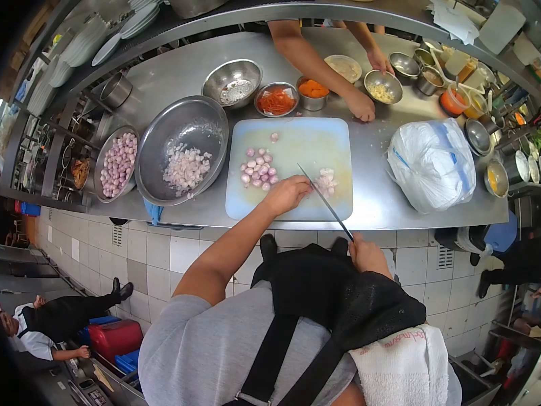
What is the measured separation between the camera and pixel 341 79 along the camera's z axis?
542 mm

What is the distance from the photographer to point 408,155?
0.485m

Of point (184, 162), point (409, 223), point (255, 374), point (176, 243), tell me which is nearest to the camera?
point (255, 374)

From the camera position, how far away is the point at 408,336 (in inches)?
5.87

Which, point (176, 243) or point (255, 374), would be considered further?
point (176, 243)

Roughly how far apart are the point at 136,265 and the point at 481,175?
2503 millimetres

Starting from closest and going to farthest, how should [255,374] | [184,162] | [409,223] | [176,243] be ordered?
[255,374] → [409,223] → [184,162] → [176,243]

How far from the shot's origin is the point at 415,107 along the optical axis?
628 mm

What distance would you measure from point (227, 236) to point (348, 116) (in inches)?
22.42

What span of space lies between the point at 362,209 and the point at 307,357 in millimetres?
563

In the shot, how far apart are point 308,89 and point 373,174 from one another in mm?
361

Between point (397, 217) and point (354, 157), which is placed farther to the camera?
point (354, 157)

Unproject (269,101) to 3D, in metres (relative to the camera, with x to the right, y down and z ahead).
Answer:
(-0.013, -0.358, 0.678)

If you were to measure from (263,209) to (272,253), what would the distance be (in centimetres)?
97.6

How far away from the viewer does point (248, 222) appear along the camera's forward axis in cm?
49.4

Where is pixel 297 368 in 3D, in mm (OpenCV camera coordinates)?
(19, 155, 150)

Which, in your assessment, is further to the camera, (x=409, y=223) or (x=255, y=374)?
(x=409, y=223)

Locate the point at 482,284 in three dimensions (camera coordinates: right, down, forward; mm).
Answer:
(1978, 817, 1081)

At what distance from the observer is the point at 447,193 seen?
1.344 ft

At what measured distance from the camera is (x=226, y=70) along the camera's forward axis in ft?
2.189

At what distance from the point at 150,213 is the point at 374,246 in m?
0.746

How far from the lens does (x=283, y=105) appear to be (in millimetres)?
682

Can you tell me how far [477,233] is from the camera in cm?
74.9
